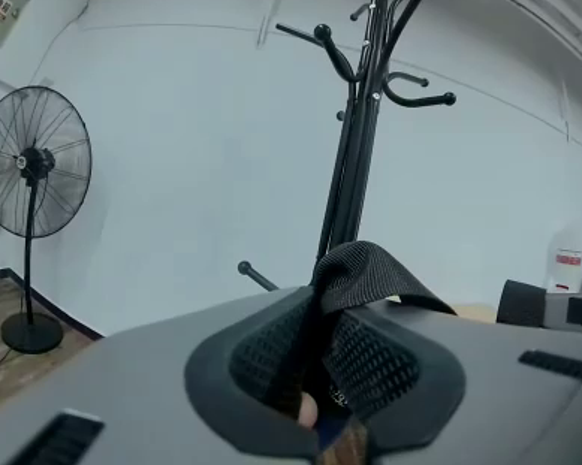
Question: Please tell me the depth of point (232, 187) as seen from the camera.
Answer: 1.2 meters

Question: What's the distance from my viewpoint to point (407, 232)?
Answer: 1.2 meters

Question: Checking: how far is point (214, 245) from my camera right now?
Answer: 1.3 meters

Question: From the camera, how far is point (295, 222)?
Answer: 1.2 meters

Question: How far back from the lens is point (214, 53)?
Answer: 1.1 meters

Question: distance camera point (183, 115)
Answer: 1.2 meters

